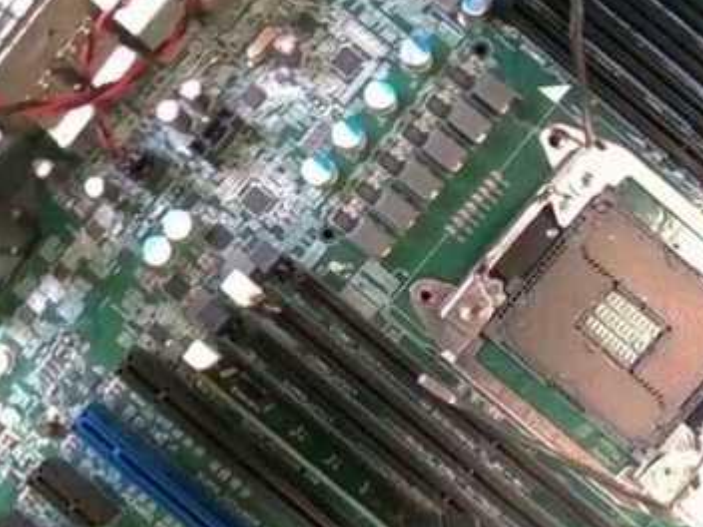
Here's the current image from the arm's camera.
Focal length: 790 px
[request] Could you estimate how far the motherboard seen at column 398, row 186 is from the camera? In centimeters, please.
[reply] about 22.1 cm
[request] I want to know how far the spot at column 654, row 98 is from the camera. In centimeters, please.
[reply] about 21.7 cm
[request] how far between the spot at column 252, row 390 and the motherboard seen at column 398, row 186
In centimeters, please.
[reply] about 7.0 cm
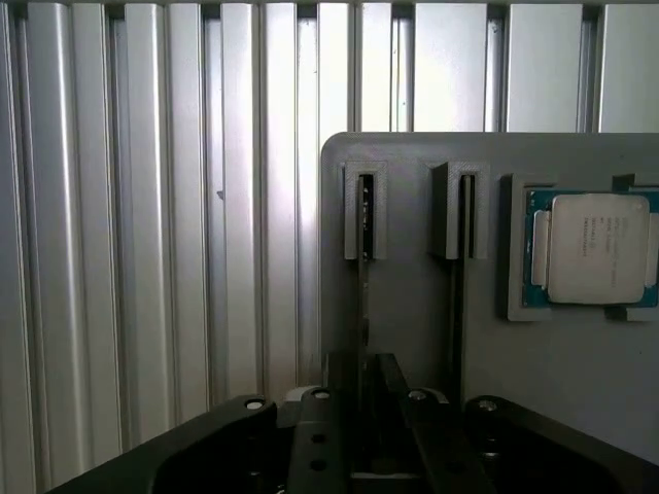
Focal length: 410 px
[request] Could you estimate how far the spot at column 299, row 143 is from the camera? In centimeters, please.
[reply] about 17.3 cm
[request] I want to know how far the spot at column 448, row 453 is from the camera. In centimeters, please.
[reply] about 8.0 cm
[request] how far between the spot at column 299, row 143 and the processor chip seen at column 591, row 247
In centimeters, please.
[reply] about 12.3 cm
